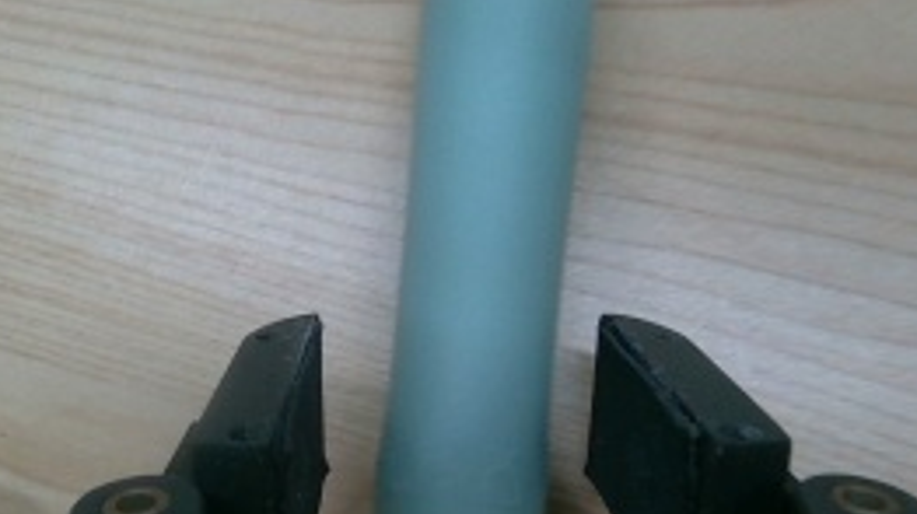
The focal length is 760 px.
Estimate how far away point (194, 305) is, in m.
0.128
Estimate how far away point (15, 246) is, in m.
0.134
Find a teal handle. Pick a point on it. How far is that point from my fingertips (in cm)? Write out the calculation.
Where the fingertips would meet: at (474, 396), depth ≈ 11.2 cm
Teal handle: at (505, 19), depth ≈ 10.3 cm
Ahead = object depth − fingertip depth = 10.3 − 11.2 = -0.9 cm
Right of the fingertips ≈ 0.4 cm
Down from the fingertips ≈ -5.2 cm
Total distance = √(ahead² + right² + down²) = √((-0.9)² + 0.4² + (-5.2)²) = 5.3 cm
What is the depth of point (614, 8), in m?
0.124
